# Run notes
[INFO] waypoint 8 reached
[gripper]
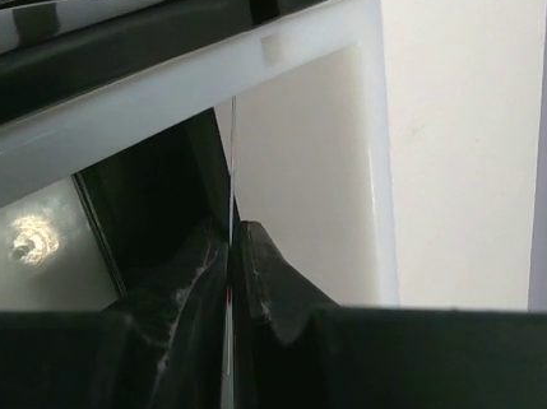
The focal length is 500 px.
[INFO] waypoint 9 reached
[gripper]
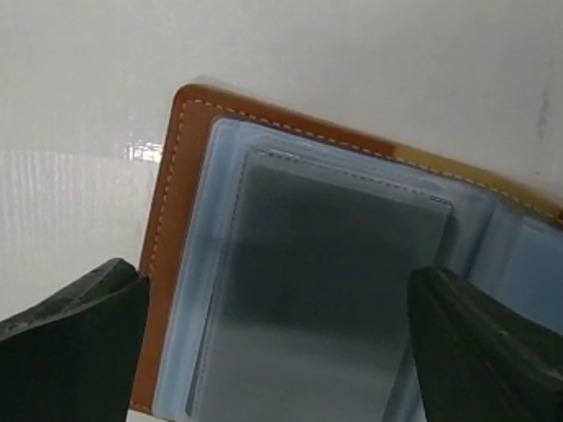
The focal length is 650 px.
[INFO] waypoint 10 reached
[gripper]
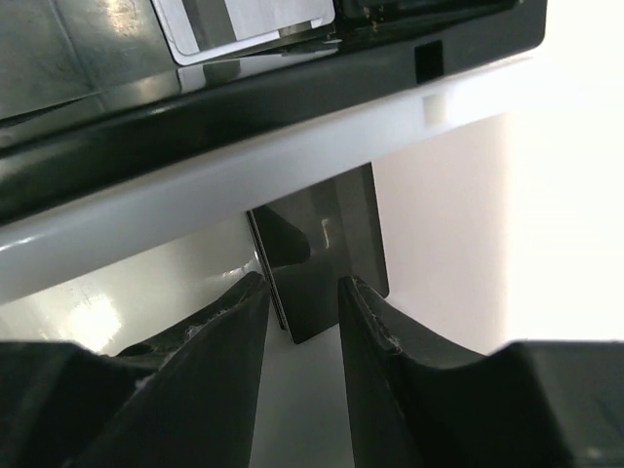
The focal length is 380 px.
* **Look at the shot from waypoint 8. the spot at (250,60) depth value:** 3.9 in
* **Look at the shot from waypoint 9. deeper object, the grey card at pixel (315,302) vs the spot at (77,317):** the grey card at pixel (315,302)
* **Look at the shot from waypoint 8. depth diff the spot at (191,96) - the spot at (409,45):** -6.6 in
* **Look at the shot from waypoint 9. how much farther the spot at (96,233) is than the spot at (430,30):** 1.5 in
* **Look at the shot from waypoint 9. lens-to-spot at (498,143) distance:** 6.2 in
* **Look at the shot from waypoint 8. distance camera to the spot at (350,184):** 5.6 in
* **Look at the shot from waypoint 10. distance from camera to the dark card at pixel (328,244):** 6.4 in
